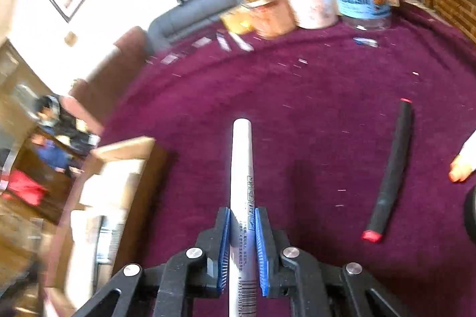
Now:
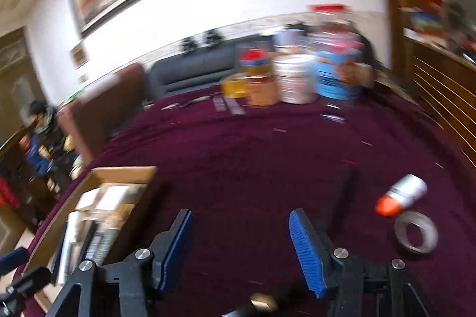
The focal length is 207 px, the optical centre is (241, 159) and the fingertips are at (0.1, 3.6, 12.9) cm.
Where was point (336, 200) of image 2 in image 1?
[394, 159]
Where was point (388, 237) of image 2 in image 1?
[461, 213]
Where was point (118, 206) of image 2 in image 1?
[120, 191]
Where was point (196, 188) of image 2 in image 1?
[204, 153]
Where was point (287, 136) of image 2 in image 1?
[311, 69]
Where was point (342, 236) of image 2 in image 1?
[404, 212]
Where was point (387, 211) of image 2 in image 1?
[459, 176]
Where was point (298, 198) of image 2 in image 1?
[339, 155]
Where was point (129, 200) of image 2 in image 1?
[132, 181]
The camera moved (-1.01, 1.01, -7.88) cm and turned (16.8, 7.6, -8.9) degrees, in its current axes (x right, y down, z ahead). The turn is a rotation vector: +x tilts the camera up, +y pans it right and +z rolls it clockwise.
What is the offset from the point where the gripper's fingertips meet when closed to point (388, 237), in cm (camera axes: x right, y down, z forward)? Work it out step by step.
Match in image 1: (461, 213)
Lens distortion: too large to triangulate
Depth ≈ 17.0 cm
Right of the camera ≈ 16.0 cm
Down from the camera ≈ 8.4 cm
From the fingertips = (right, down, depth) - fingertips = (16.0, 8.4, 17.0) - (0.1, 3.6, 12.9) = (15.9, 4.8, 4.1) cm
Is that point where the fingertips would close? no
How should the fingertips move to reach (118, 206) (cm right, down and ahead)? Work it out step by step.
Match in image 1: (120, 191)
Lens distortion: significant, but it mostly cancels in the depth
Corrected for the turn = (120, 191) rotated by (-16.8, -7.6, 8.9) degrees = (57, 239)
Parallax in x = 57 - 118 = -61 px
Pixels from centre = 57 - 241 = -184 px
Depth = (focal length * move right - pixels from centre * move ahead) / parallax = (207 * (-1.01) - (-184) * (-7.88)) / (-61) = (-209.07 - 1449.92) / (-61) = -1658.99 / (-61) = 27.2 cm
Right of the camera ≈ -19.0 cm
Down from the camera ≈ 7.2 cm
From the fingertips = (right, down, depth) - fingertips = (-19.0, 7.2, 27.2) - (0.1, 3.6, 12.9) = (-19.1, 3.6, 14.3) cm
Is that point where the fingertips would close? no
